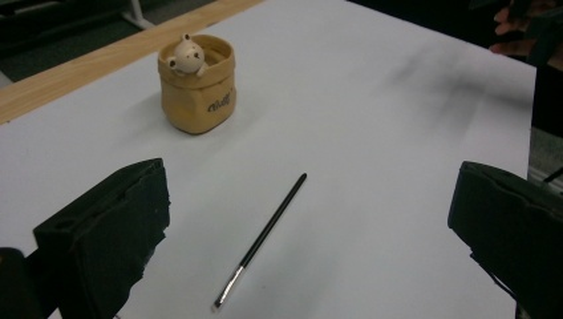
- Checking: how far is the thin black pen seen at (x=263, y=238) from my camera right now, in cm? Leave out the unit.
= 24.6
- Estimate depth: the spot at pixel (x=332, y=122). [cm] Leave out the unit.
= 35.6
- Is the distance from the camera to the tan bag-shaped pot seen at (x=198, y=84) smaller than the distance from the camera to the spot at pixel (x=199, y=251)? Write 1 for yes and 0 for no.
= 0
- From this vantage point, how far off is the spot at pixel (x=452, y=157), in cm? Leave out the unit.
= 33.7
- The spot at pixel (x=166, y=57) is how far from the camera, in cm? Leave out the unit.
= 29.2
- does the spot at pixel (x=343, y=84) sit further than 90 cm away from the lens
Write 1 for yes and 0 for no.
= 0
